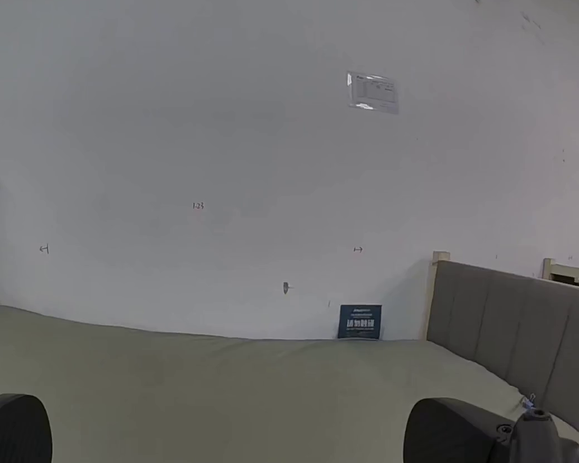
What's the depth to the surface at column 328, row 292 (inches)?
47.1 in from the camera.
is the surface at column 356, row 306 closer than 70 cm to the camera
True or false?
False
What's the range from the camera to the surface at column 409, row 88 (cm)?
125.0 cm, roughly.
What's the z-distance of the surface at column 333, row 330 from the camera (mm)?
Close to 1201 mm.
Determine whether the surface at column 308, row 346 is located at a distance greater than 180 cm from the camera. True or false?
False
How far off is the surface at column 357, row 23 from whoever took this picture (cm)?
Roughly 120.8 cm.
